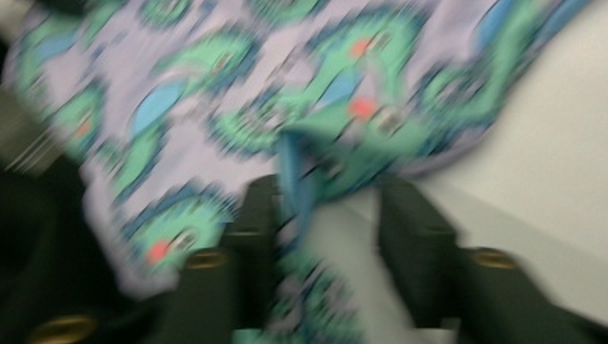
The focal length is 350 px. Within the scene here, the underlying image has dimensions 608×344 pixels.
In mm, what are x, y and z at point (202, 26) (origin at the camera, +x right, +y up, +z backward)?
(-59, 85, -202)

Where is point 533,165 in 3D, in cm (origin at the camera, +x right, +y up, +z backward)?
(8.1, 0.2, -12.3)

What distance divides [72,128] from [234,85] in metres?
0.10

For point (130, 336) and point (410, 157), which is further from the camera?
point (410, 157)

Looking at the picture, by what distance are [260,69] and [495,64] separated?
0.348 feet

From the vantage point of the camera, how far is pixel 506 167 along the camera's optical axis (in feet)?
0.41

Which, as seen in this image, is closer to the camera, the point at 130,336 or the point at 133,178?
the point at 130,336

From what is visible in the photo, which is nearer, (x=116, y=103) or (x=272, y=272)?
(x=272, y=272)

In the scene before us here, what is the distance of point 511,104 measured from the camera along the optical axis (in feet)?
0.45

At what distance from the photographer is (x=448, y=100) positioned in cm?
14.0

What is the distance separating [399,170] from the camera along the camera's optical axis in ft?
0.40

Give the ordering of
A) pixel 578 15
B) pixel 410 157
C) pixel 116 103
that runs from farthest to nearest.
pixel 116 103 > pixel 578 15 > pixel 410 157

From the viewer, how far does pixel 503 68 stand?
0.14 meters

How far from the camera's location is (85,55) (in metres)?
0.22

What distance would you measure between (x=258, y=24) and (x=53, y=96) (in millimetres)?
139

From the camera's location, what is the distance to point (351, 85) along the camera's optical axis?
0.511 ft

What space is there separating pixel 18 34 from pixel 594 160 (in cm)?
34.4

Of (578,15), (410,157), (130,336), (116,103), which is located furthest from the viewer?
(116,103)

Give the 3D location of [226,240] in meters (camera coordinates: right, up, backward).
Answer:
(-0.017, -0.015, -0.074)

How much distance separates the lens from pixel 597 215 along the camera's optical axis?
111 millimetres

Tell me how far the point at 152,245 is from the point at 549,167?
163 millimetres

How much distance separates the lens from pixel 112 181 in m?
0.18

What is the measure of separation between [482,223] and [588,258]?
3.0cm
